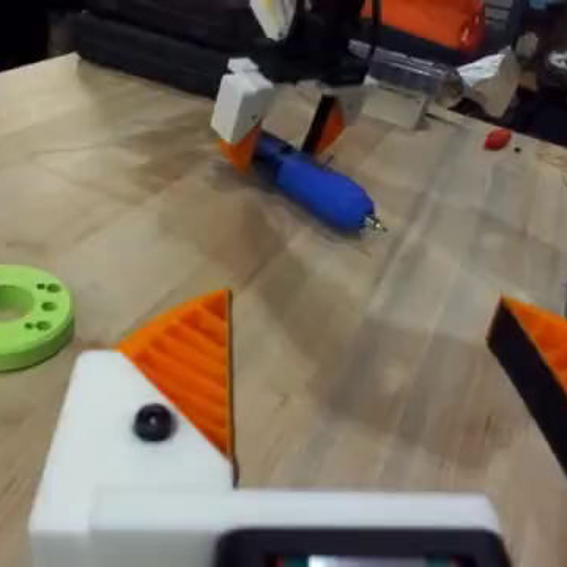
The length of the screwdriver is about 6.2 inches.
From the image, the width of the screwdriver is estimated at 1.8 inches.
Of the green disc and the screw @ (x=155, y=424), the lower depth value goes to the screw.
